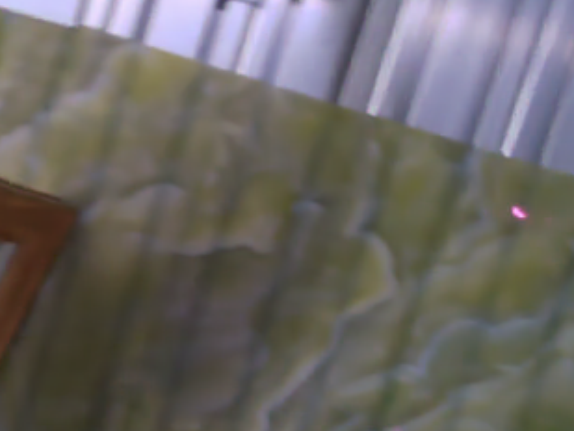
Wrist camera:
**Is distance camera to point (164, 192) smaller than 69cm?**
Yep.

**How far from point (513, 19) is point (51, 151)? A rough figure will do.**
Approximately 28cm.

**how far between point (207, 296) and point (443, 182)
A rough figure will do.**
Approximately 15cm.

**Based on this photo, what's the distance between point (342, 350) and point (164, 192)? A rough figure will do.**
Approximately 14cm.

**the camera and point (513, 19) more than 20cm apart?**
Yep.

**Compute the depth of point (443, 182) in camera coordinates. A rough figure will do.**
Approximately 50cm.

